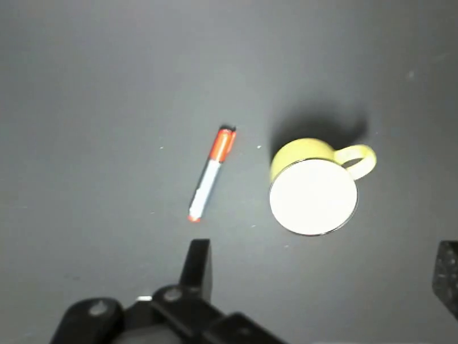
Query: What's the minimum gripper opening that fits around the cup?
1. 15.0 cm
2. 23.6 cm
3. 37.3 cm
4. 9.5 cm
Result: 4.
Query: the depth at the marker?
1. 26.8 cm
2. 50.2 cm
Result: 2.
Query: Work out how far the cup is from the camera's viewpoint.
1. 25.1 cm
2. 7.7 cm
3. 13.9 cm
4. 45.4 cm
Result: 4.
